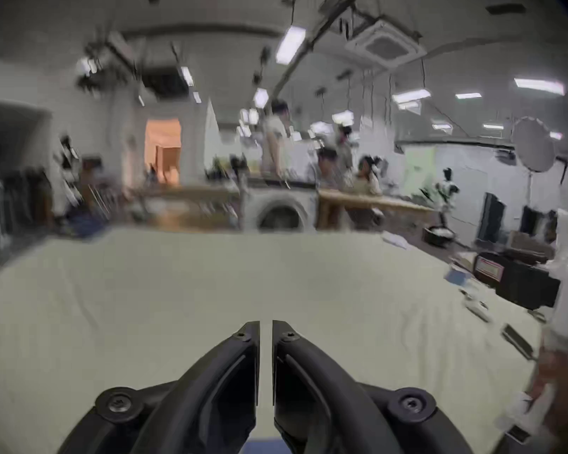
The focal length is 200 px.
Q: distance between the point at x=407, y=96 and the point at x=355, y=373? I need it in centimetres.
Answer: Around 601 cm, point to point.
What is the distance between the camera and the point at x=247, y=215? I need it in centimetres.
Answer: Approximately 147 cm.
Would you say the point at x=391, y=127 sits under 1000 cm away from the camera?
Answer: yes
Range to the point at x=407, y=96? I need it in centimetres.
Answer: Roughly 390 cm from the viewpoint.
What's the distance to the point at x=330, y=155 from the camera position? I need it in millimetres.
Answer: It's about 2259 mm away.
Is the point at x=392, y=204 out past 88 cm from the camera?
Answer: yes
